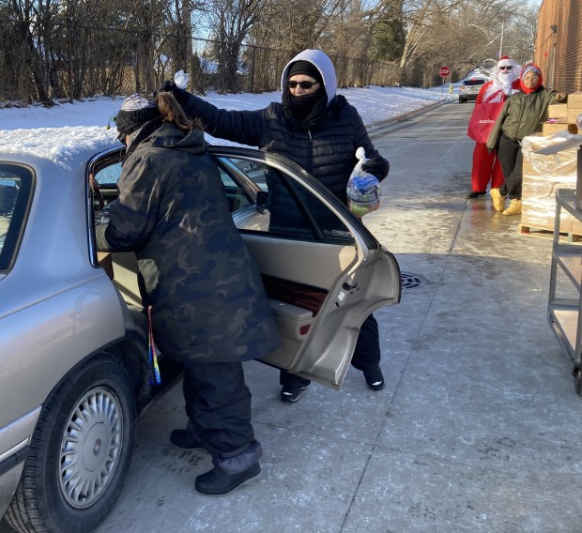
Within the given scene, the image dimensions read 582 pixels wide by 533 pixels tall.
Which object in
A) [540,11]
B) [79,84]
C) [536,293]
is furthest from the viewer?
[540,11]

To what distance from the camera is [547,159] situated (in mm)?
6434

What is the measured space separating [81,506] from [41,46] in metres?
13.9

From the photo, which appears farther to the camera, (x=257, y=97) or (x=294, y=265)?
(x=257, y=97)

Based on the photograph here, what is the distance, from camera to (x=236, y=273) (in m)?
2.55

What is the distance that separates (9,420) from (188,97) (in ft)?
6.12

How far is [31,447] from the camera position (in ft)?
6.82

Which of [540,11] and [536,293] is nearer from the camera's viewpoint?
[536,293]

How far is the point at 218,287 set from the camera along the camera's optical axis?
8.22 ft

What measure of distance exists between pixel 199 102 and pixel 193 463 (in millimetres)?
1843

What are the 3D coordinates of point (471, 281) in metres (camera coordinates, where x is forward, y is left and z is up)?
(5.43, -1.60, -0.13)

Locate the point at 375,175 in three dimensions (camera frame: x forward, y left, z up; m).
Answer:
(3.26, -0.45, 0.49)

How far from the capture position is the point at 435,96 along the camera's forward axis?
47469 mm

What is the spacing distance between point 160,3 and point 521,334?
54.8 ft

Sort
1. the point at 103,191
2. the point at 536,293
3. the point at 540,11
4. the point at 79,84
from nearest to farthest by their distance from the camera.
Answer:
the point at 103,191 < the point at 536,293 < the point at 79,84 < the point at 540,11

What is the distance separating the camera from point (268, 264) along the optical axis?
3176 mm

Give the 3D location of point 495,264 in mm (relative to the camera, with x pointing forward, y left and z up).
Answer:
(5863, -1957, 22)

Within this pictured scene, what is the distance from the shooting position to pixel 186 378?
274 cm

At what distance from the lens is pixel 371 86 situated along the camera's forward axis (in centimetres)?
4353

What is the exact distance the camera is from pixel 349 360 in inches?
117

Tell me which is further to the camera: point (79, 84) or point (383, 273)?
point (79, 84)

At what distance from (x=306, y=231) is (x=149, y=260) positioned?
927mm

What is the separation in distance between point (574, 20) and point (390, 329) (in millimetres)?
16922
